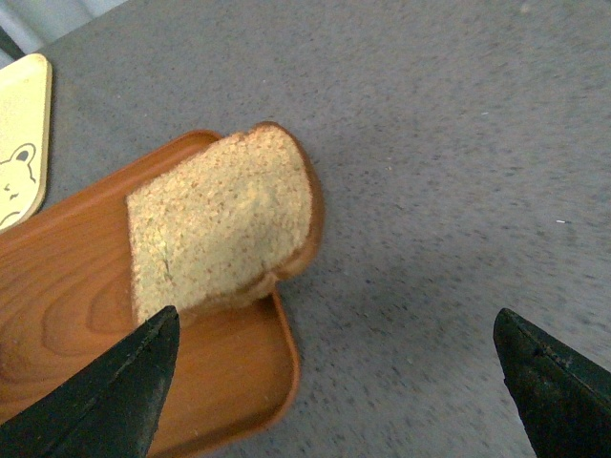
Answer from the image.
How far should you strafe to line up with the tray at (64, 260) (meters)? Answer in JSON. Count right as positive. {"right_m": -0.206}
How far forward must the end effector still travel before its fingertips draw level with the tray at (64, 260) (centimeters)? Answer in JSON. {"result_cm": 17.9}
